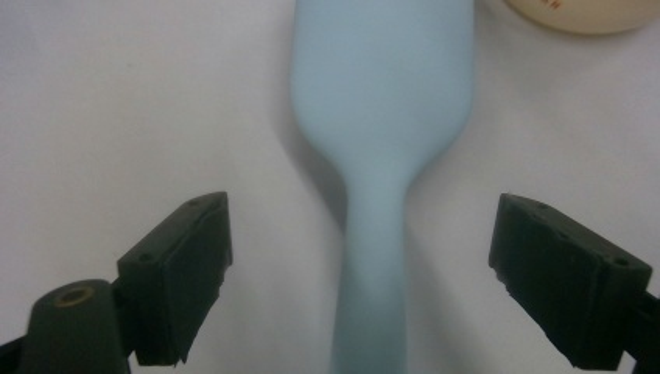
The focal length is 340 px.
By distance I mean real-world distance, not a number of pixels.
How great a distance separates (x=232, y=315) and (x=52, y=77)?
0.505ft

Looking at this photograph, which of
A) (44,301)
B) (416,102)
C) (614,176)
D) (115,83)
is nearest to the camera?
(44,301)

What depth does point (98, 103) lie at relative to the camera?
0.17 metres

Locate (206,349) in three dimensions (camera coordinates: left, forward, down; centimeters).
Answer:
(5.1, 13.9, 6.7)

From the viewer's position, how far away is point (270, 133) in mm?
161

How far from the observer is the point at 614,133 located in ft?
0.50

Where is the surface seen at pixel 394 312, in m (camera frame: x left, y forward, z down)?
(-0.017, 0.088, 0.032)

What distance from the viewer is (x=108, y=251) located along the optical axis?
0.15 meters

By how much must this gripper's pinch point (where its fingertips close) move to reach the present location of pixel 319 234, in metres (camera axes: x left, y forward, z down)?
(0.013, 0.036, 0.012)

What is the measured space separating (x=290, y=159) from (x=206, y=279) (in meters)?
0.08

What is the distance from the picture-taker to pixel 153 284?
0.06m

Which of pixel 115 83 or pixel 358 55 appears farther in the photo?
pixel 115 83

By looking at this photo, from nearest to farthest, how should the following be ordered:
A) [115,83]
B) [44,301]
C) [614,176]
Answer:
[44,301]
[614,176]
[115,83]

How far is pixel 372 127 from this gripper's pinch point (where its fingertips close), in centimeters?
3.1

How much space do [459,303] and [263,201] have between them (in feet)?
0.31

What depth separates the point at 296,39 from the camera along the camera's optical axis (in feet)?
0.43

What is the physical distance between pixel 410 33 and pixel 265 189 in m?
0.09

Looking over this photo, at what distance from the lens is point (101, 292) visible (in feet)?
0.20

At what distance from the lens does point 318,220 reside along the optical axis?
15.0cm

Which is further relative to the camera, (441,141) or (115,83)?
(115,83)

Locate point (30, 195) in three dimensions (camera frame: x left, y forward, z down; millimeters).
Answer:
(140, 157, 3)

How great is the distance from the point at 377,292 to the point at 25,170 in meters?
0.18

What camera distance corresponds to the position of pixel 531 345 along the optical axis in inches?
5.24

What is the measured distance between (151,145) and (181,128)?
0.053 feet

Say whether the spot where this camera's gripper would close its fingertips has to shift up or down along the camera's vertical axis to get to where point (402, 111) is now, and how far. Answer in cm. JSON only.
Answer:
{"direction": "up", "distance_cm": 3.5}

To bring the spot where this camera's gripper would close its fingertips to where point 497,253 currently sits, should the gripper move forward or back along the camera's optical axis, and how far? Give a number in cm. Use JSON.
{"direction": "back", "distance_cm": 1.9}

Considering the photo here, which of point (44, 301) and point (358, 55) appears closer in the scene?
point (44, 301)
